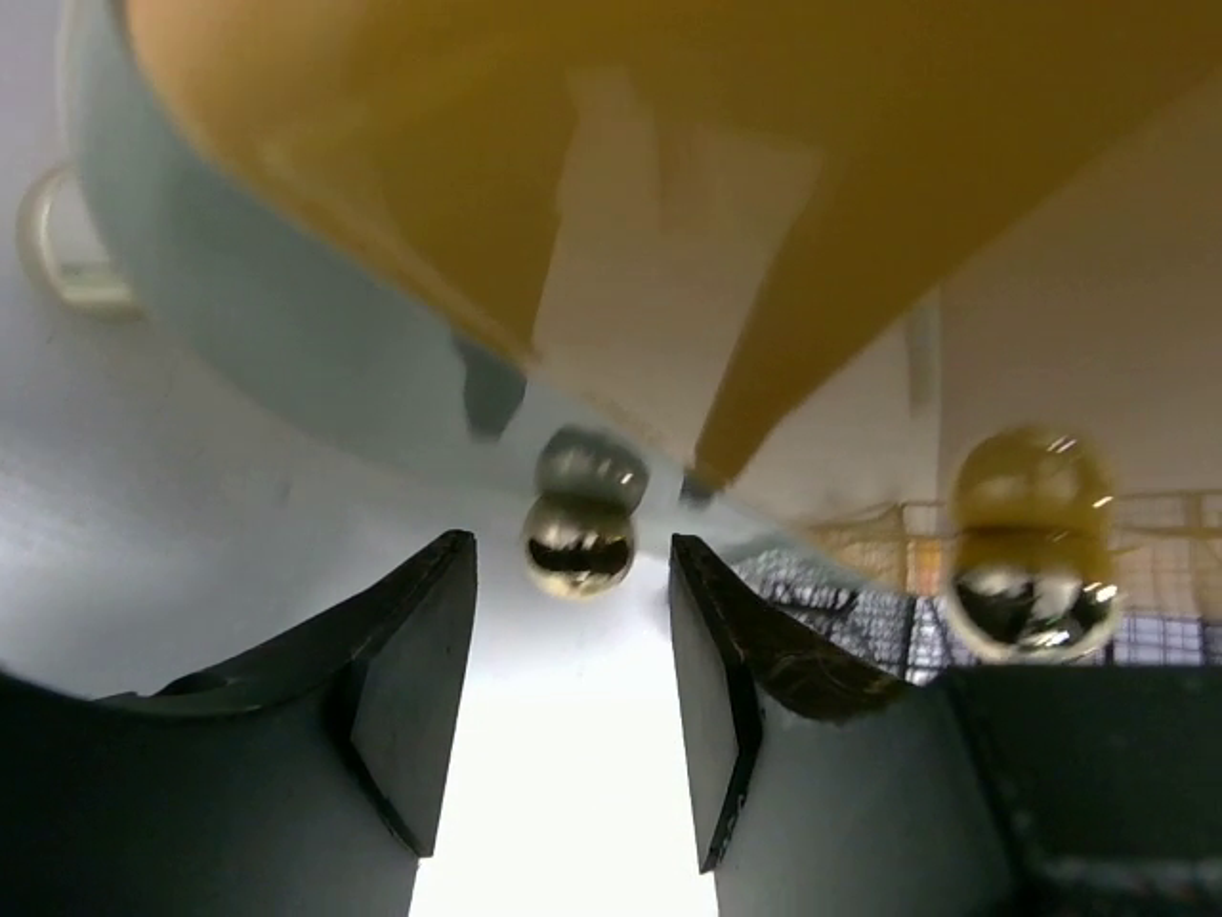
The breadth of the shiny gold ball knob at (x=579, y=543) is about 0.9in.
